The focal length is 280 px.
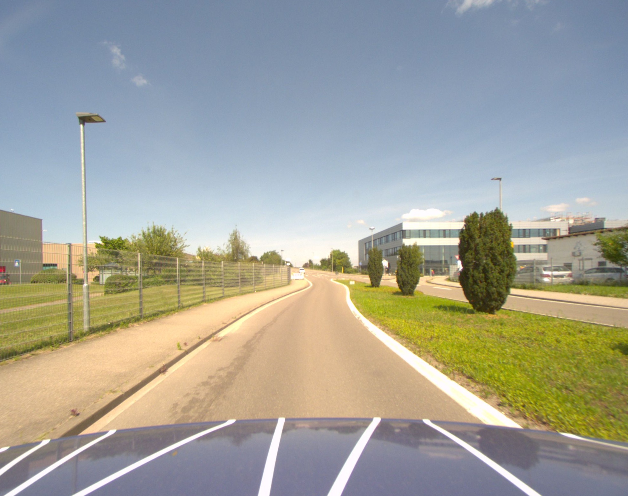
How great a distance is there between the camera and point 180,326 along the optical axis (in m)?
7.98

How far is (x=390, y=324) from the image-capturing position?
851 cm

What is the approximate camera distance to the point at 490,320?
894cm

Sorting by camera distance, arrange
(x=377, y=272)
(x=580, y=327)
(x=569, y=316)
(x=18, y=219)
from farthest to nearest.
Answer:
(x=18, y=219) → (x=377, y=272) → (x=569, y=316) → (x=580, y=327)

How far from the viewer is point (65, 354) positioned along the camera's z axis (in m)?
4.91

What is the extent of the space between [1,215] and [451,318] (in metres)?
62.8

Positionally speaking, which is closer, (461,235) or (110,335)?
(110,335)

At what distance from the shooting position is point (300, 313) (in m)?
11.7

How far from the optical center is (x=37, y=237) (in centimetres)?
4667

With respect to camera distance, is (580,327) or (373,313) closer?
(580,327)

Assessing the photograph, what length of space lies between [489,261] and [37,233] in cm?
6752

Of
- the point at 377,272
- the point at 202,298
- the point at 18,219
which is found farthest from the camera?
the point at 18,219

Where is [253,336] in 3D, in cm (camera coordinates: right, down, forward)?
(-167, 240, 732)

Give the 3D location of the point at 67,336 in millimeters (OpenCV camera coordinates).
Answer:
(-5710, 2023, 5736)

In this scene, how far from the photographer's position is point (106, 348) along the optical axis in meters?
5.43

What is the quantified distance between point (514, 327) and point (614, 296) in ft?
32.2

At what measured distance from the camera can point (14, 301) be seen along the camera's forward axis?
13.5 metres

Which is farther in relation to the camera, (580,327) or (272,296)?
(272,296)

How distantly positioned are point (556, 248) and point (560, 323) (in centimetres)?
4600

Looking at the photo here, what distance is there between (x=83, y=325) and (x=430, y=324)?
9841 mm

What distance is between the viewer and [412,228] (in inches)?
3188

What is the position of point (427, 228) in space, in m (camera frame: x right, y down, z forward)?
(30.10, -4.80, 81.52)

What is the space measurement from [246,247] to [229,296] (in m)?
28.7
